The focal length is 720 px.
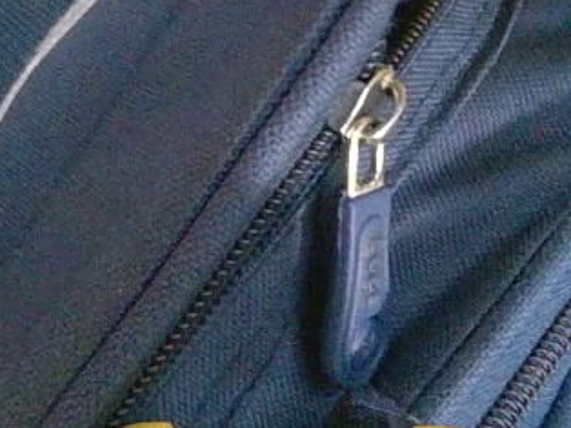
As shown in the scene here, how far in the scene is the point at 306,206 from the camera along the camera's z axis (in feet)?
0.32

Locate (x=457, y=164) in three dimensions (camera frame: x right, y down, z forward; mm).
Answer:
(27, -8, 115)

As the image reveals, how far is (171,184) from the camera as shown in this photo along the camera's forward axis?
9.2 cm

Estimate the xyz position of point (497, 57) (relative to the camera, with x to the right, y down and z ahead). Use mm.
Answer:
(35, -26, 119)

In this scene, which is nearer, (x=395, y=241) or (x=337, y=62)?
(x=337, y=62)

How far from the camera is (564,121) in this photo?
12.0 centimetres

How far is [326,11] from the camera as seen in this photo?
0.293 ft

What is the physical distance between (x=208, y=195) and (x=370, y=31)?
2.9 centimetres

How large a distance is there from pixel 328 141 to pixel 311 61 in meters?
0.01

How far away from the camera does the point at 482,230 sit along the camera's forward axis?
111 millimetres

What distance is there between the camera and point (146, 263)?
0.09m

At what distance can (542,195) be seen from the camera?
0.11 metres

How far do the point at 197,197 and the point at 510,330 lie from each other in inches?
1.88

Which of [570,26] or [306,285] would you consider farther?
[570,26]

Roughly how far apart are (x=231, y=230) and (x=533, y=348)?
0.05m

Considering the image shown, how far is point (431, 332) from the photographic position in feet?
0.34

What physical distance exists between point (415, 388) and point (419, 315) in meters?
0.01

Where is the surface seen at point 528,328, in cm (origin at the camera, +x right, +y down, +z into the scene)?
(3.5, 1.6, 10.3)

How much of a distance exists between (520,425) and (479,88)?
2.11 inches

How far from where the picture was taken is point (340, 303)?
0.321 ft
